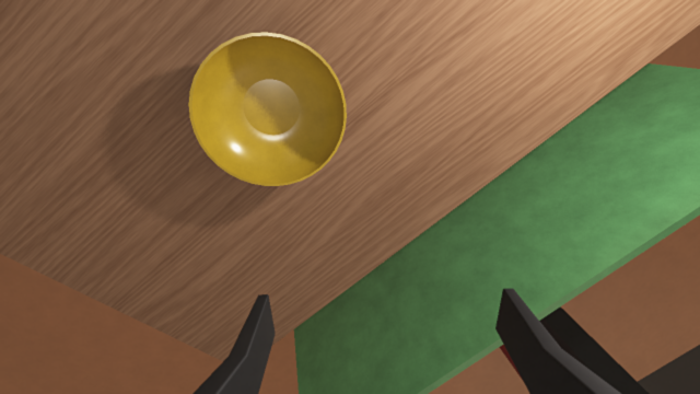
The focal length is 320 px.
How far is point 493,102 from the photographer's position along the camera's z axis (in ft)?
1.577

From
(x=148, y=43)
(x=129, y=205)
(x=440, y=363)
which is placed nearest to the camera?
(x=148, y=43)

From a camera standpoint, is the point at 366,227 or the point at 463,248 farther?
the point at 463,248

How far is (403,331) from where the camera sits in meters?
0.683

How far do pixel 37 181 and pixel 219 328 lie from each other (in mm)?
344

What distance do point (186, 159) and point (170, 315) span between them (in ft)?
0.934

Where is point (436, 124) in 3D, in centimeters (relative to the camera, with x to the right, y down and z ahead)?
(12.9, -10.8, 47.8)

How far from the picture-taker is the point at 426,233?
827mm

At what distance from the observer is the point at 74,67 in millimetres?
354

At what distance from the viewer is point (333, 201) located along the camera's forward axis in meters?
0.502

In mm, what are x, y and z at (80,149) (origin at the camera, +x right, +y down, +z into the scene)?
(-328, -58, 393)

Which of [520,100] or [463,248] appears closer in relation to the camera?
[520,100]

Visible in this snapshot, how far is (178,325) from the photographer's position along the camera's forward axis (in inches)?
21.71

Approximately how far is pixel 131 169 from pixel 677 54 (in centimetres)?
231.3

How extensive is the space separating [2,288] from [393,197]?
73.33 inches

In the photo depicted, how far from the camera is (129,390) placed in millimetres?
1857

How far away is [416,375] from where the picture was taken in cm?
60.3

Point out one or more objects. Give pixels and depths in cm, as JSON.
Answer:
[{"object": "bowl", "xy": [267, 108], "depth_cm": 41.3}]
